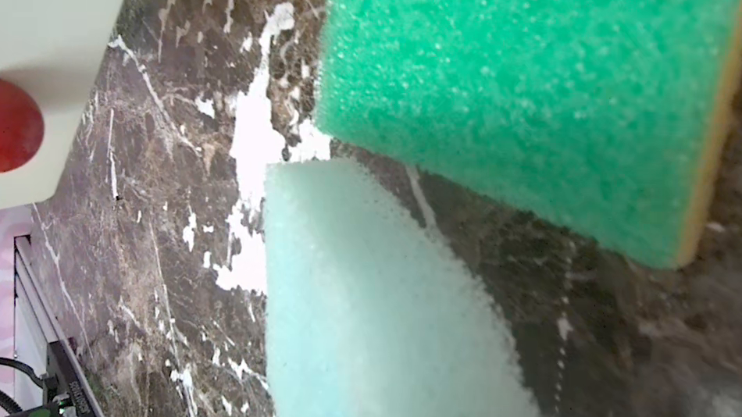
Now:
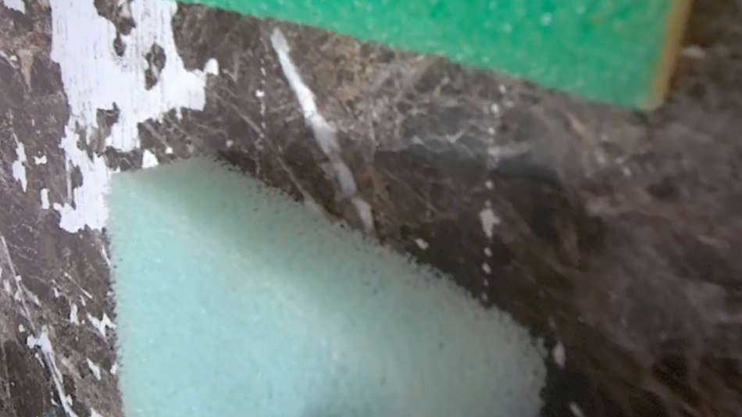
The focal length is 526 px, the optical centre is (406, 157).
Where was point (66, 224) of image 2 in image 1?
[222, 282]
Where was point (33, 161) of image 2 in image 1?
[202, 229]
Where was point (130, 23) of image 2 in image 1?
[297, 138]
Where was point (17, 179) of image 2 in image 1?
[185, 240]
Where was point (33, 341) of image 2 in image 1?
[176, 375]
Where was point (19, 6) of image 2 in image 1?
[210, 112]
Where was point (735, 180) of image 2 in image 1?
out of view
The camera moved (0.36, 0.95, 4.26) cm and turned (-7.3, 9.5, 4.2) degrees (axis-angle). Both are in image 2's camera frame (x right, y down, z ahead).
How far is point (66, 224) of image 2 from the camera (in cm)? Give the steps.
In image 1: (222, 282)
Lens distortion: small, but non-square pixels can throw off triangulation
Estimated depth ≈ 21.7 cm
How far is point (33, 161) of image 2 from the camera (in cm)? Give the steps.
In image 1: (202, 229)
Lens distortion: small
Without the rotation = (202, 229) rotated by (7.3, -9.5, -4.2) degrees = (101, 184)
Parallax in x = 101 − 33 = 68 px
Pixels from centre = 101 − 406 = -305 px
Depth = (focal length × move right − pixels from centre × move ahead) ÷ parallax = (526 × 0.36 − (-305) × 4.26) ÷ 68 = (189.36 − (-1299.3)) ÷ 68 = 1488.66 ÷ 68 = 21.9 cm
